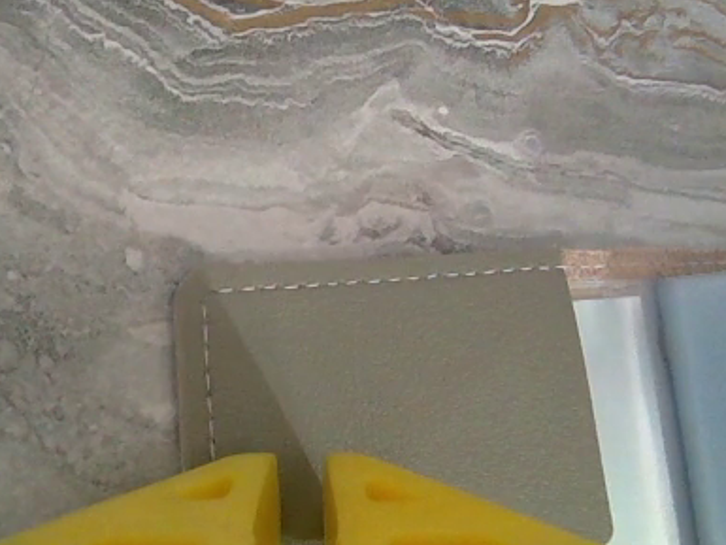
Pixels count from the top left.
Q1. left or right of the gripper, the open holder located at x=410, y=385?
A1. right

Q2. what depth is the open holder located at x=410, y=385 at
[centimeters] Just the number.
A2. 10

